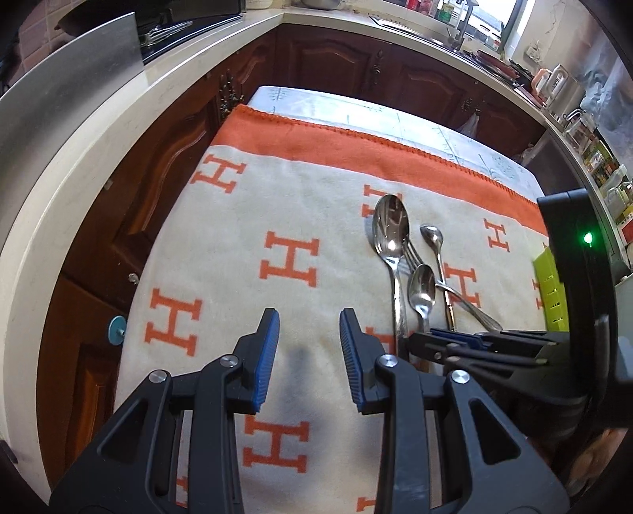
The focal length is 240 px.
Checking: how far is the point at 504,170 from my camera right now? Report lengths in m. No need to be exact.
About 0.36 metres
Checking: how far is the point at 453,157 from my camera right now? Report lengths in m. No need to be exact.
About 0.33 metres
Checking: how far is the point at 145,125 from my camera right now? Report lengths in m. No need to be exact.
About 0.18 metres
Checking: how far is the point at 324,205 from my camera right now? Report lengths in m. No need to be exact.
About 0.23 metres
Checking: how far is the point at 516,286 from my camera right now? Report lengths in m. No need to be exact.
About 0.22 metres
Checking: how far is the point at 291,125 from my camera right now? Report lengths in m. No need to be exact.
About 0.28 metres
